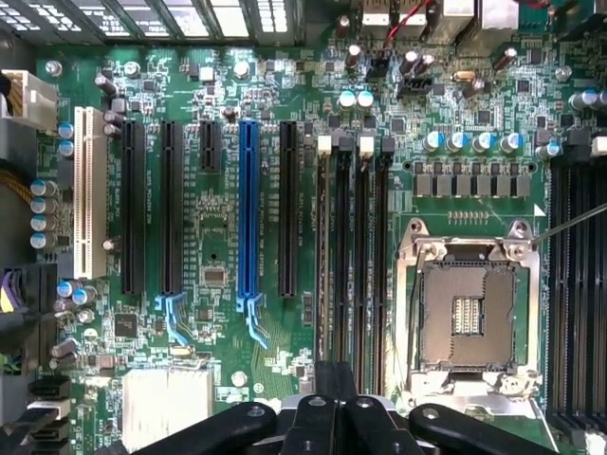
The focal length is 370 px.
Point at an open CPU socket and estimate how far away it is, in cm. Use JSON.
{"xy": [467, 318], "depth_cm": 19.9}
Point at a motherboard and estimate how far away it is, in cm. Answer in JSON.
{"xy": [213, 246], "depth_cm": 20.1}
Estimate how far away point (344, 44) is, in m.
0.20
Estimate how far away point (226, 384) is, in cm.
20.1
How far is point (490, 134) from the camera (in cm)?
19.0
